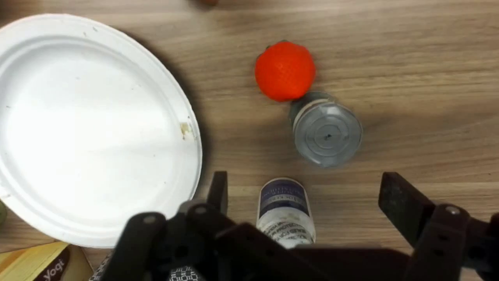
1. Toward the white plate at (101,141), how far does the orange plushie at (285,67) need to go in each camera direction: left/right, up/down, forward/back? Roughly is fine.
17 cm to the left, then 5 cm down, then 7 cm forward
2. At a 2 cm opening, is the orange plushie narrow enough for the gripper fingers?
No
